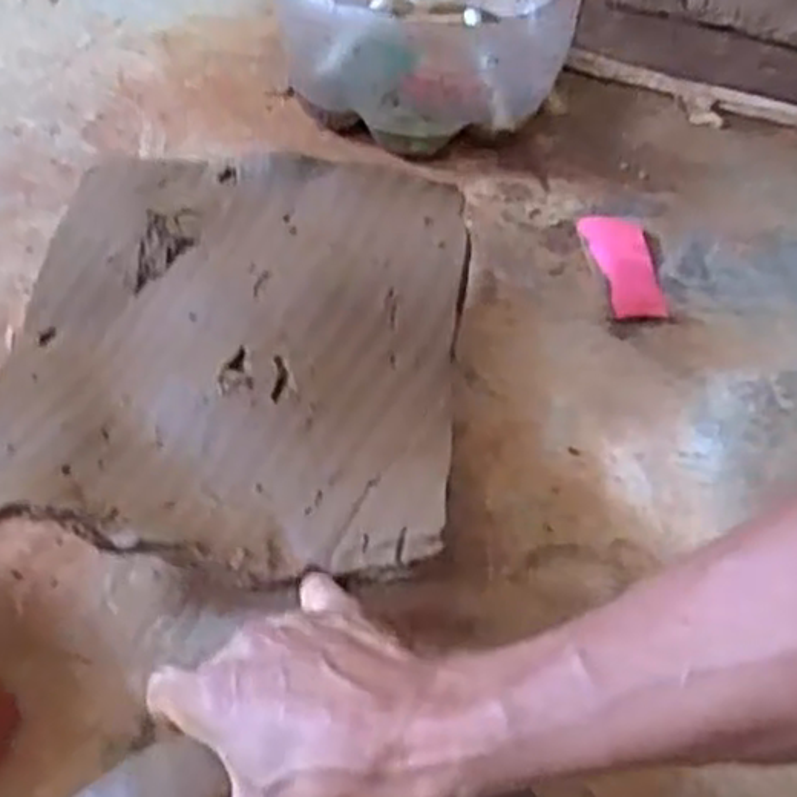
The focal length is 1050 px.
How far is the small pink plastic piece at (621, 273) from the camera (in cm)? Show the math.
Edge pixels: (604, 215), (646, 318)
True span ~ 8.1 cm
Apparent span = sqrt((646 - 604)**2 + (318 - 215)**2) = 111 px
Depth = focal length * true span / apparent span = 1050 * 8.1 / 111 = 76.6 cm
